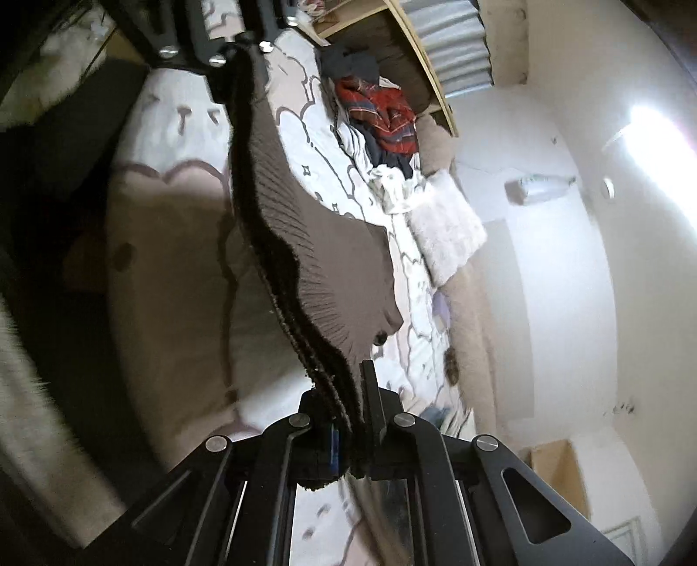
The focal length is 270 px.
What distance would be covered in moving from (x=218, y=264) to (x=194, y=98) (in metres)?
0.221

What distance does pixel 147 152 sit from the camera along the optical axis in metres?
0.176

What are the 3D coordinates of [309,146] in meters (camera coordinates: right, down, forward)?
(-0.082, -0.292, 0.454)

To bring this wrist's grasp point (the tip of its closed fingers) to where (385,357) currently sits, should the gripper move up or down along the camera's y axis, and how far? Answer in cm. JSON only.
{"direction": "down", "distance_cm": 8.5}

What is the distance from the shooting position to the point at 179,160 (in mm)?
210

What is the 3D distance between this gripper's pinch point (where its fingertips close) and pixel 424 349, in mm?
693

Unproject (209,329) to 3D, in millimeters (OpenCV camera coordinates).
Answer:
(-131, 29, 221)

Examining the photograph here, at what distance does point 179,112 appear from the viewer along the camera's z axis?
0.203 metres

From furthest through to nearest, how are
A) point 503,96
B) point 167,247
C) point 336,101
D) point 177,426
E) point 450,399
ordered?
point 503,96 → point 450,399 → point 336,101 → point 167,247 → point 177,426

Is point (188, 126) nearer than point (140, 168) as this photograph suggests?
No

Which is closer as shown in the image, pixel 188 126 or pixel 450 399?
pixel 188 126

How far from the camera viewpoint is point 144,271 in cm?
17.6

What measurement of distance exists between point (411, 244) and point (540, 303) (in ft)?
2.847

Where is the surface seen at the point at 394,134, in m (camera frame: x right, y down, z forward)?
(0.134, -0.508, 0.712)

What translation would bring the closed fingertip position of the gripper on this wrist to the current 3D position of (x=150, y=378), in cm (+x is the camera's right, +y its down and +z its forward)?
(-16.1, 2.7, 3.3)

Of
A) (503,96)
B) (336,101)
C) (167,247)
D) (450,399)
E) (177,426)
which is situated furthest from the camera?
(503,96)

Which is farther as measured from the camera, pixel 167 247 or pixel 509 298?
pixel 509 298

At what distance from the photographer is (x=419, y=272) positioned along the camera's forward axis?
919mm

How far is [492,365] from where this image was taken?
3.835 ft

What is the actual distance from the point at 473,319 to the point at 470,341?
0.101m

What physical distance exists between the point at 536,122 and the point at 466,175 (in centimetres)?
61.4

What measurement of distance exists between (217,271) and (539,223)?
150.6 centimetres

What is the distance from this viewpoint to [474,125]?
123.6 centimetres

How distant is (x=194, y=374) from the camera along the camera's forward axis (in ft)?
0.648

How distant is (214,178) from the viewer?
0.822 feet

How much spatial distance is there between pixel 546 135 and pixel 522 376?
1418 millimetres

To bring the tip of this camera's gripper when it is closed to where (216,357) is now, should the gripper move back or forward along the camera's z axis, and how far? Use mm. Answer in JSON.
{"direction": "forward", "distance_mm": 91}
